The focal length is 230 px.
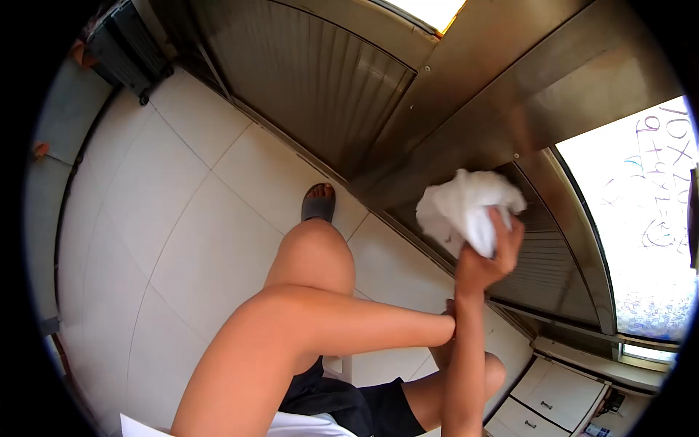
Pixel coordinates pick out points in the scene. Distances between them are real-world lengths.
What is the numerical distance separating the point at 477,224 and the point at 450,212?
0.122ft

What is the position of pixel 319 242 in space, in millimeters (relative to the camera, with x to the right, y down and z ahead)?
(-56, 28, 266)

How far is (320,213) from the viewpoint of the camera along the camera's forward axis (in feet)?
2.448

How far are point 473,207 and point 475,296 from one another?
145 mm

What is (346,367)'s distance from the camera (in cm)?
61.3

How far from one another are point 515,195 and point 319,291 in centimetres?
26.5

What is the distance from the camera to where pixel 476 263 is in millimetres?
278

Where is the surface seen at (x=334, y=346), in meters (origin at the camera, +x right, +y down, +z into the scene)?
(-0.030, 0.127, 0.197)

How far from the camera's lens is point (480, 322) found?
290 millimetres

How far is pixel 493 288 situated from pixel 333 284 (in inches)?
30.87

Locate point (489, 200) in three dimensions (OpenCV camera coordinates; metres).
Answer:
(0.145, -0.022, 0.234)

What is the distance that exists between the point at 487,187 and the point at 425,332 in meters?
0.205

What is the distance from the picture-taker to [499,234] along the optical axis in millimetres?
249

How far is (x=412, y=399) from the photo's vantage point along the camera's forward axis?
1.134 ft

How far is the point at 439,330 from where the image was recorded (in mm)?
287

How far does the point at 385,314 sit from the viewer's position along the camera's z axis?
0.800 ft

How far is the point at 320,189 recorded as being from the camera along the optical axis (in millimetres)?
755
